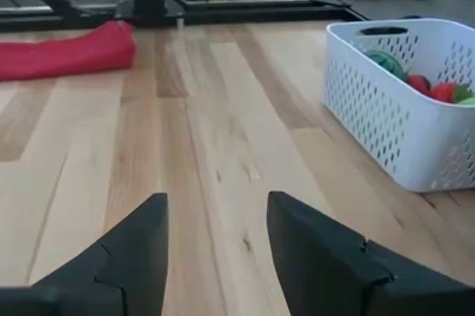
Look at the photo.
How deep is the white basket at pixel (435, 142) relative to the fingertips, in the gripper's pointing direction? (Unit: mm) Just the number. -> 170
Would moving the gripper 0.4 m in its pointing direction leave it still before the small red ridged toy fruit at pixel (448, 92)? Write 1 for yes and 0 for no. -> 0
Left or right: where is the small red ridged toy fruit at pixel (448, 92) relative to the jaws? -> right
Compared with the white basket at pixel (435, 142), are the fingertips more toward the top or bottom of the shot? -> bottom
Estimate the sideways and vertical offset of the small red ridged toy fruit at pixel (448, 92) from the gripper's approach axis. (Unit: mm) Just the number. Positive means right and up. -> (259, -33)
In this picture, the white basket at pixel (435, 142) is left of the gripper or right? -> right
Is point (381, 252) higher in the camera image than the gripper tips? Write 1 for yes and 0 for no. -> 0
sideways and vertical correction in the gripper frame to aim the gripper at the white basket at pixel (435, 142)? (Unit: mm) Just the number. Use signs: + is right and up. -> (178, -45)
